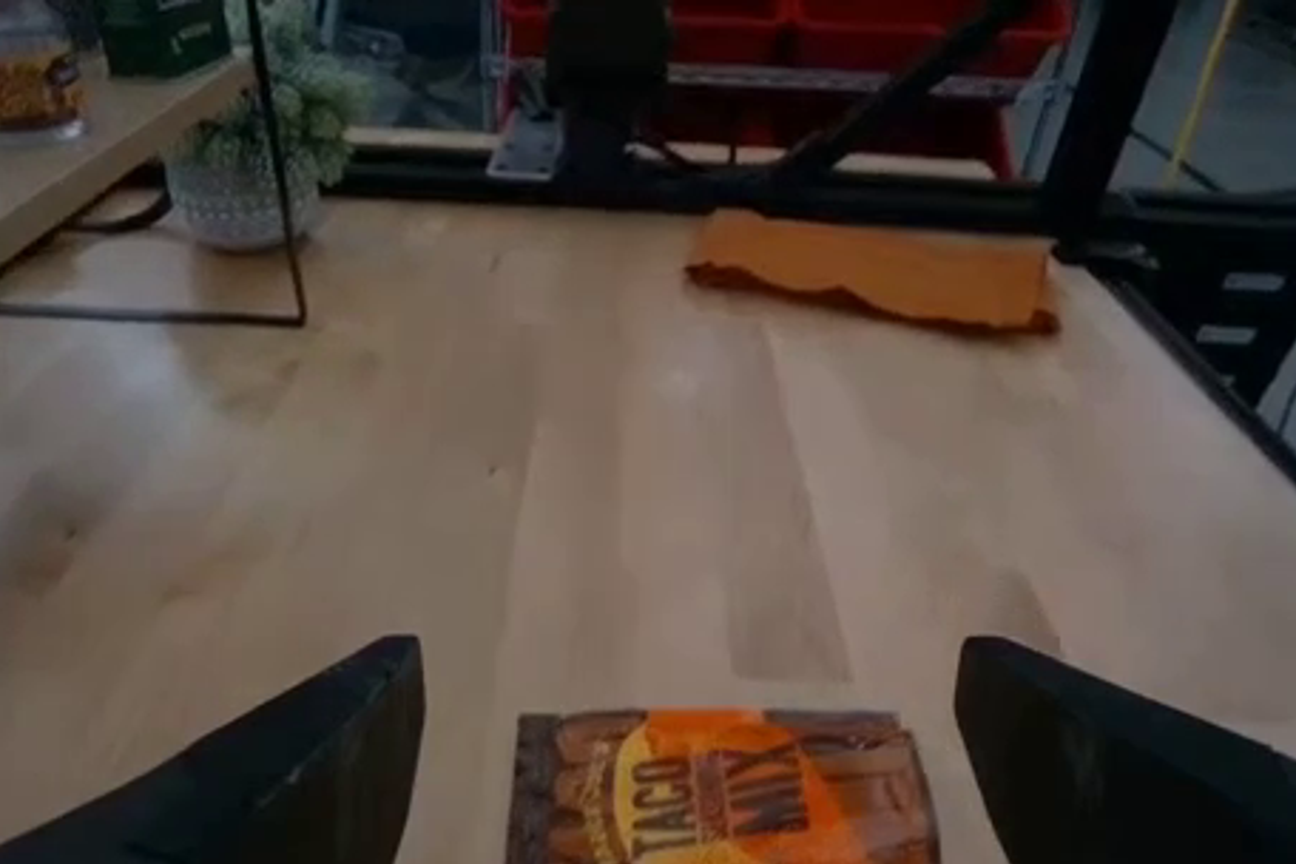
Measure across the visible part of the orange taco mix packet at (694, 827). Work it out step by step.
True span ≈ 12.4 cm
Edges: (510, 827), (936, 827)
Span in the image = 936 − 510 = 426 px
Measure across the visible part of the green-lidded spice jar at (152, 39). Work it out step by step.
True span ≈ 5.5 cm
Edges: (103, 39), (228, 39)
Span in the image = 228 − 103 = 125 px
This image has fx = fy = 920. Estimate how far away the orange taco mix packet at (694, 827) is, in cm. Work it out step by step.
Distance = focal length × true span / span in the image = 920 × 12.4 / 426 = 26.8 cm
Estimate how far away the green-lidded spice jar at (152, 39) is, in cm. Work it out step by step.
Distance = focal length × true span / span in the image = 920 × 5.5 / 125 = 40.5 cm
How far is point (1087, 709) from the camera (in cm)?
8.4
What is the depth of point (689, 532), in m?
0.398
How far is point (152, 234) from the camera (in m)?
0.625
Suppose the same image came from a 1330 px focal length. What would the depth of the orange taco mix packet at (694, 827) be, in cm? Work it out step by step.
Distance = focal length × true span / span in the image = 1330 × 12.4 / 426 = 38.7 cm
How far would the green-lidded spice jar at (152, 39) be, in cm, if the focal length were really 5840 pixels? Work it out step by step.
Distance = focal length × true span / span in the image = 5840 × 5.5 / 125 = 257.0 cm
